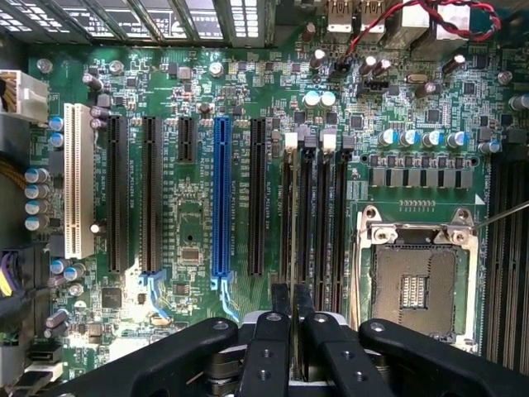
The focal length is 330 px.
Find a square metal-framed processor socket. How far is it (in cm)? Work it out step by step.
Pixel: (413, 285)
Edges: (352, 277), (476, 279)
Size in the image = √((476 - 352)² + (279 - 277)²) = 124 px
Physical size ≈ 7.6 cm
Depth = focal length · physical size / size in the image = 330 · 7.6 / 124 = 20.2 cm
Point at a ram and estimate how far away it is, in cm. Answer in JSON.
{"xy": [291, 224], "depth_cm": 18.9}
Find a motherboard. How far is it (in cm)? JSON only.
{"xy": [190, 107], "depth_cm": 18.9}
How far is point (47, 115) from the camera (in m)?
0.186
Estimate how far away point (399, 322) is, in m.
0.194
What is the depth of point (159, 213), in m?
0.187
